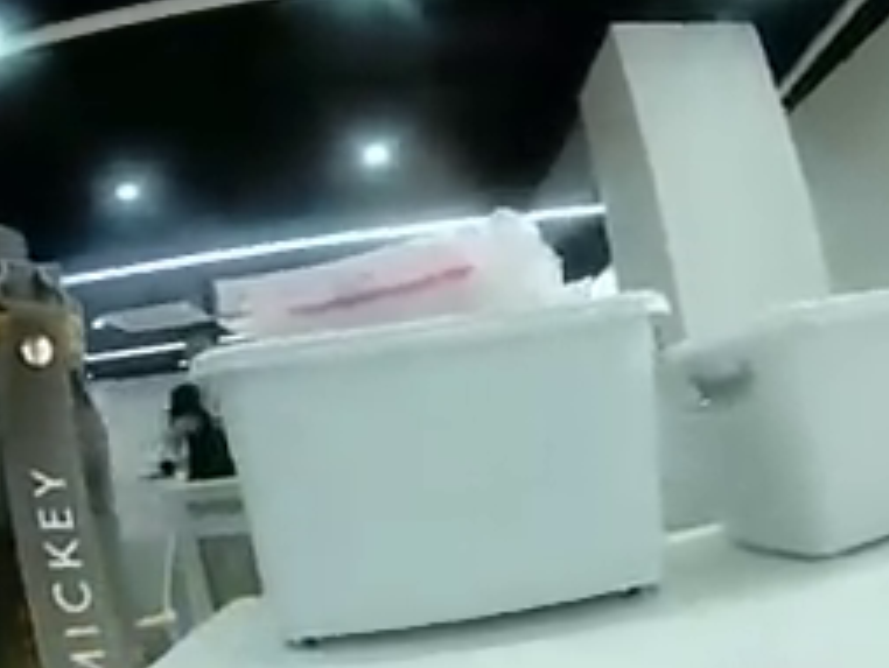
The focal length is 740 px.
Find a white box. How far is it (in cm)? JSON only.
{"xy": [439, 470], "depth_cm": 63.5}
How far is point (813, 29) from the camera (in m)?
3.254
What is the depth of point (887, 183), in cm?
320.1
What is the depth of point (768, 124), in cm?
293.6
